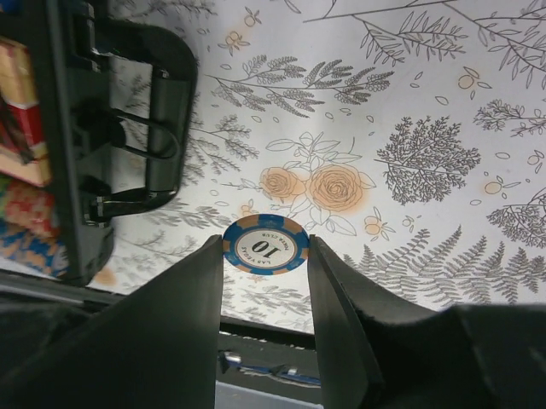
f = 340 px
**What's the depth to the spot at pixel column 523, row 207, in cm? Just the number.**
21.2

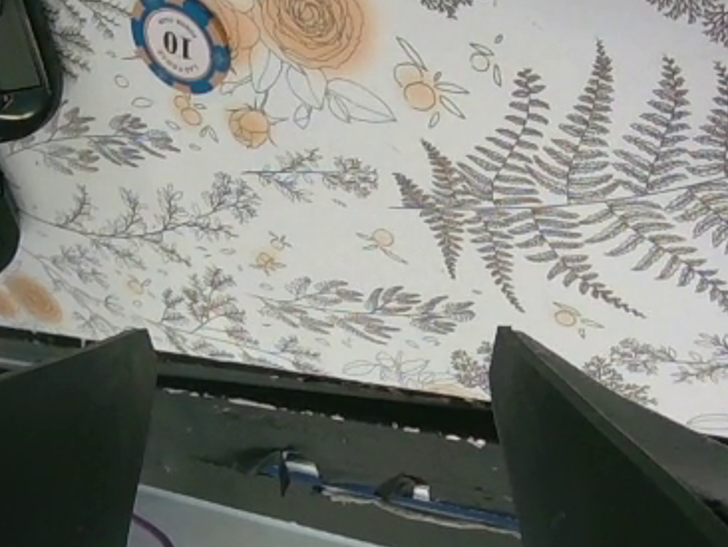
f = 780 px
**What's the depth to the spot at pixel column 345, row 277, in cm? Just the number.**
32.5

